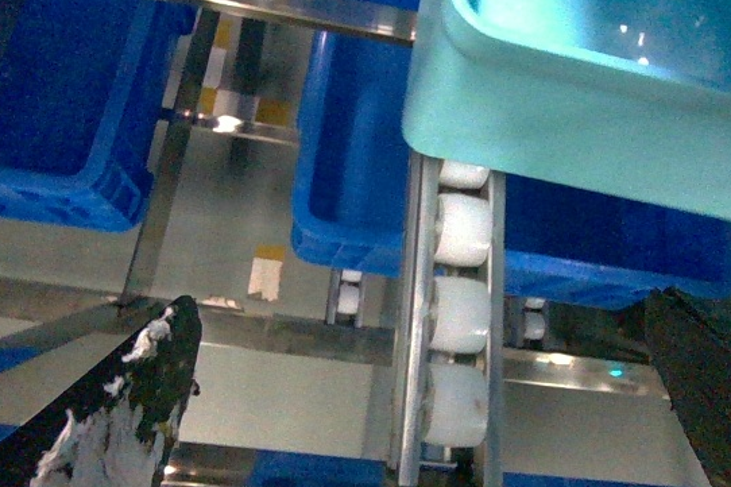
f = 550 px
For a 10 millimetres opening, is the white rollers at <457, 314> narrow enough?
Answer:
No.
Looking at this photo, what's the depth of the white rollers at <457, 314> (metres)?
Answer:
0.222
